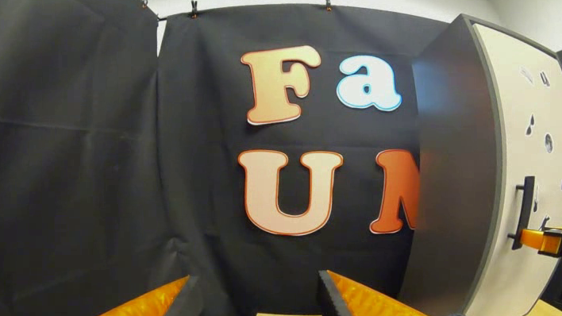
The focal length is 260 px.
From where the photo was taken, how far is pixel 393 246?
80.3 cm

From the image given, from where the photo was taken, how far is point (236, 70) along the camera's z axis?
2.849 ft

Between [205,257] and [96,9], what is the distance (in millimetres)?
1032

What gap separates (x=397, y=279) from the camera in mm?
788

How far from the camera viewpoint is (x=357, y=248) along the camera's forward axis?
2.684ft

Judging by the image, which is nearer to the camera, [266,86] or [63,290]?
[63,290]

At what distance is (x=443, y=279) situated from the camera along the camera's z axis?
0.444 meters

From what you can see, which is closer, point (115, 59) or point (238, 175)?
point (115, 59)

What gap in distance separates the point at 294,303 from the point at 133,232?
67.0 centimetres

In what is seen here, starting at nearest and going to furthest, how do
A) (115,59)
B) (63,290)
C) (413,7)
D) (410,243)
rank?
(63,290)
(115,59)
(410,243)
(413,7)

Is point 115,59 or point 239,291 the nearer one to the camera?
point 115,59

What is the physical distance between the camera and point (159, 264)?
68.8cm

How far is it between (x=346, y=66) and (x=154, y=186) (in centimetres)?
82.7

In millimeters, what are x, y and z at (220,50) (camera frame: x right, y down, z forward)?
(-225, -473, 879)

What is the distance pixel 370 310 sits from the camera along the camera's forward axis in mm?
93

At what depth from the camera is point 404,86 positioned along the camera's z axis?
2.734 ft

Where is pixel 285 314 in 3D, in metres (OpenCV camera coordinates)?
(0.035, 0.723, 0.853)

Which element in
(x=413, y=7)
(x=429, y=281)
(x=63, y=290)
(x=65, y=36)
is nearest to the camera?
(x=63, y=290)

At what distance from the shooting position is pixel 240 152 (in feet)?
2.824

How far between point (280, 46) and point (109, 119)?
2.185 ft

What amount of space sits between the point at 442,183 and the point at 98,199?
856 millimetres

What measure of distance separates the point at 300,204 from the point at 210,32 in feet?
2.754

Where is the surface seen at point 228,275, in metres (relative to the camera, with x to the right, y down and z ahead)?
(-0.198, 0.526, 0.882)
